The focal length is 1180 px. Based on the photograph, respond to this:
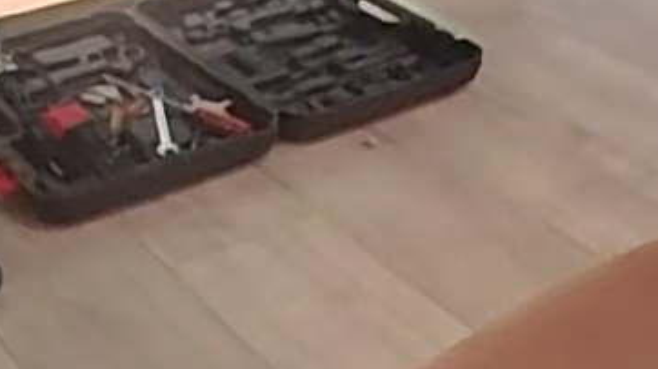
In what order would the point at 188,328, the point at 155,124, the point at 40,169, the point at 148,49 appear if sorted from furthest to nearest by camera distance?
1. the point at 148,49
2. the point at 155,124
3. the point at 40,169
4. the point at 188,328

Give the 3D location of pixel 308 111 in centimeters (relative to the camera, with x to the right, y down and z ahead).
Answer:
(-2.7, -9.2, 150.9)

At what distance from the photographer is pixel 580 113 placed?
5.161ft

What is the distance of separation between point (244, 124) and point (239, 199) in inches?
5.17

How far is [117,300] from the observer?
116.6 cm

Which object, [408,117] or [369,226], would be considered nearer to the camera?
[369,226]

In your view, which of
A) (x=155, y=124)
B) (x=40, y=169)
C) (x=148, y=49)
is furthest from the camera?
(x=148, y=49)

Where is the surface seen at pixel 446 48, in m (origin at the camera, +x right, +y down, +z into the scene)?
(0.161, -0.188, 1.666)

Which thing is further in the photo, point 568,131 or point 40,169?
point 568,131

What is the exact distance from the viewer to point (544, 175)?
1.432 metres

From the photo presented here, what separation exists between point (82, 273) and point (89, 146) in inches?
7.62

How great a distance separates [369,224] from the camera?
4.363 feet

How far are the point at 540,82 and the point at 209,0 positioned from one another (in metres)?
0.488

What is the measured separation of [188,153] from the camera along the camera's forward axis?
140.6 centimetres

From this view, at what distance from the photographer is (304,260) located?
4.153ft

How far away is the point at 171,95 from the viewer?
1498mm

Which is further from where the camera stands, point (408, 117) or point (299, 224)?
point (408, 117)

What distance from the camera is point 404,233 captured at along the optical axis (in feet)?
4.354

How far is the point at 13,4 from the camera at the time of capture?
1.702 metres

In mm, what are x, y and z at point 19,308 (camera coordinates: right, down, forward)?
(-302, 120, 1126)

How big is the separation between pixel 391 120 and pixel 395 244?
26.3 cm

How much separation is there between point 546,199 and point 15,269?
616 mm

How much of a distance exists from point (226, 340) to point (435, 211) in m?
0.319
